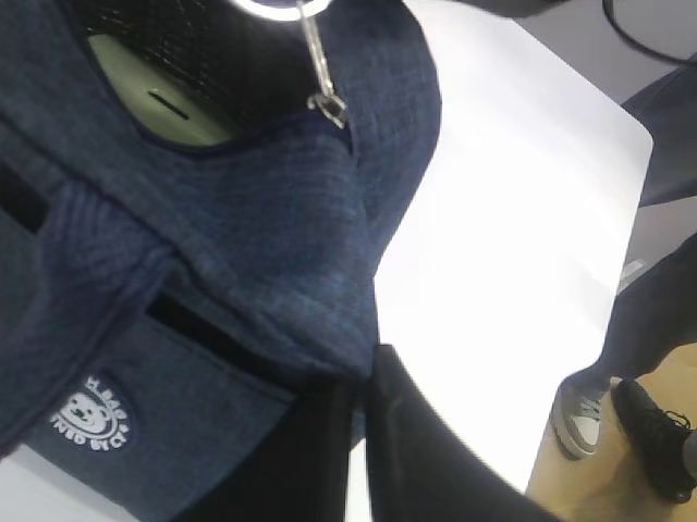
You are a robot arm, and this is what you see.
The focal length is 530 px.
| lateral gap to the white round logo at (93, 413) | Left by 7.2 cm. |
